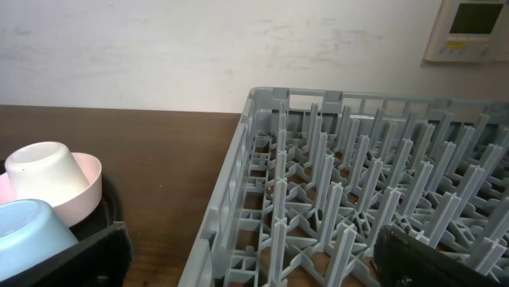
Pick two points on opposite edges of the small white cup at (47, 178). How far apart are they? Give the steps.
Actual size: about 7.5 cm
Edge pixels: (31, 145), (59, 203)
Apparent size = sqrt((59 - 31)^2 + (203 - 145)^2) = 64 px
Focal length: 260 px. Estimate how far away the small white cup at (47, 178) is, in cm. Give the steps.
Distance = focal length * actual size / apparent size = 260 * 7.5 / 64 = 30.5 cm
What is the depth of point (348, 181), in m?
0.376
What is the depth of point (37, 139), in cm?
49.6
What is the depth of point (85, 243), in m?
0.073
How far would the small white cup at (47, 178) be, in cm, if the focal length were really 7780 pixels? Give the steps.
Distance = focal length * actual size / apparent size = 7780 * 7.5 / 64 = 911.7 cm
